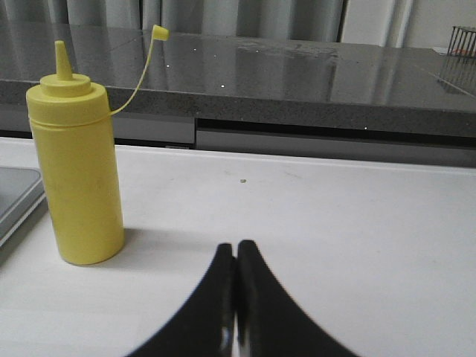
**In the eye-in-hand camera, how far vertically is the yellow squeeze bottle from the gripper's approach line?**
0.012 m up

**Before grasping the yellow squeeze bottle, should you move the gripper right? Yes or no?**
no

